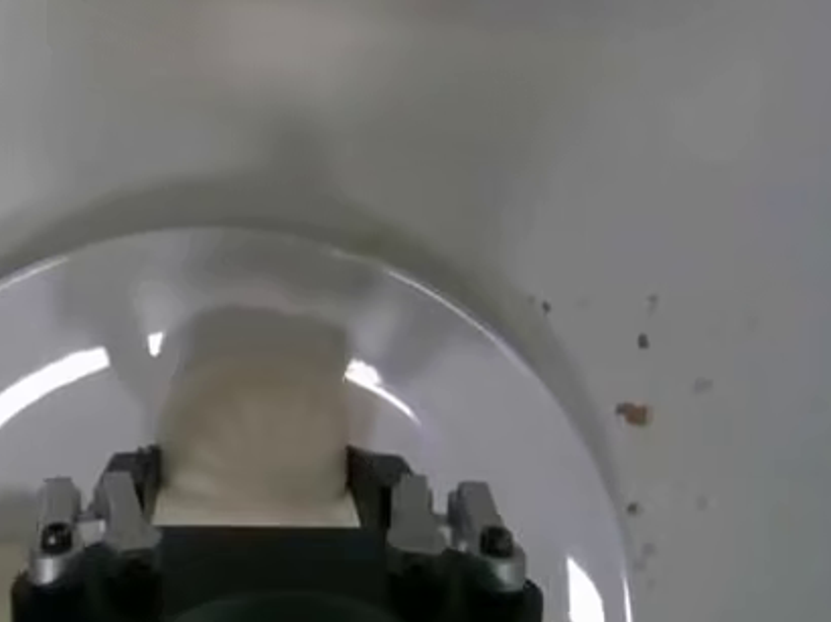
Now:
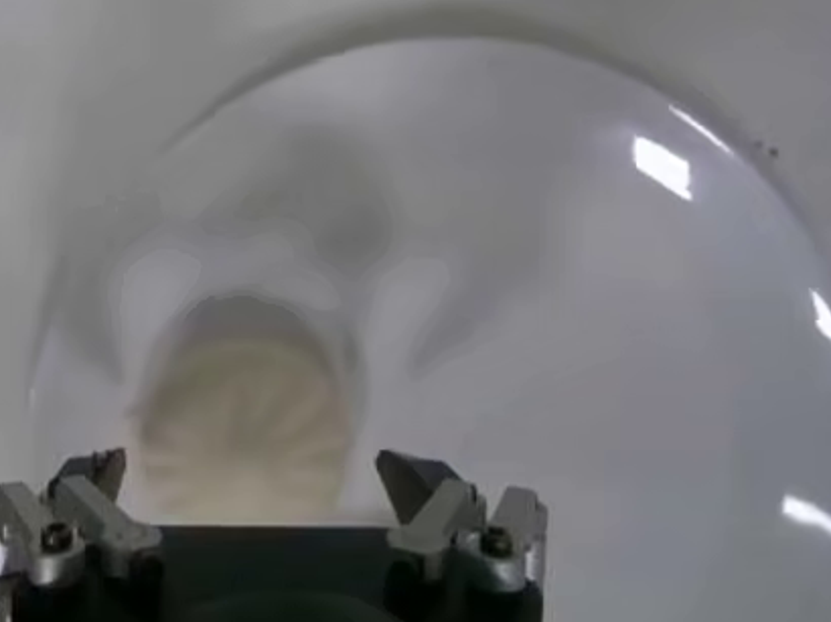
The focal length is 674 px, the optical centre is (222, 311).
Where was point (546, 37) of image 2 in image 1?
[313, 200]
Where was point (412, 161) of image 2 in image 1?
[172, 341]
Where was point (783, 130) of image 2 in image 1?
[553, 284]
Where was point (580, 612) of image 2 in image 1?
out of view
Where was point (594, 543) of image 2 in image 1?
out of view
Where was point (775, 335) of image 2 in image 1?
[550, 496]
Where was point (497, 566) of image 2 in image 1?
on the gripper
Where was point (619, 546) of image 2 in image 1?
out of view
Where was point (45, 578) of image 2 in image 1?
on the gripper
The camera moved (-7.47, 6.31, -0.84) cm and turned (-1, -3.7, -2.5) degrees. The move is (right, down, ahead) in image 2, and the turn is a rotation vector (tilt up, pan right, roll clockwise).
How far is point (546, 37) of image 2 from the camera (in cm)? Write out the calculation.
Same point in image 1: (313, 200)
Lens distortion: small
Without the rotation = (313, 200) rotated by (1, 3.7, 2.5) degrees = (363, 192)
Parallax in x = 363 − 546 = -183 px
Pixels from centre = 363 − 222 = 141 px
Depth = (focal length × move right − pixels from centre × move ahead) / parallax = (674 × (-7.47) − 141 × (-0.84)) / (-183) = (-5034.78 − (-118.44)) / (-183) = -4916.34 / (-183) = 26.9 cm
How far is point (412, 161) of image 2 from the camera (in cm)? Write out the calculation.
Same point in image 1: (172, 341)
Lens distortion: small
Without the rotation = (172, 341) rotated by (1, 3.7, 2.5) degrees = (215, 328)
Parallax in x = 215 − 412 = -197 px
Pixels from centre = 215 − 222 = -7 px
Depth = (focal length × move right − pixels from centre × move ahead) / parallax = (674 × (-7.47) − (-7) × (-0.84)) / (-197) = (-5034.78 − 5.88) / (-197) = -5040.66 / (-197) = 25.6 cm
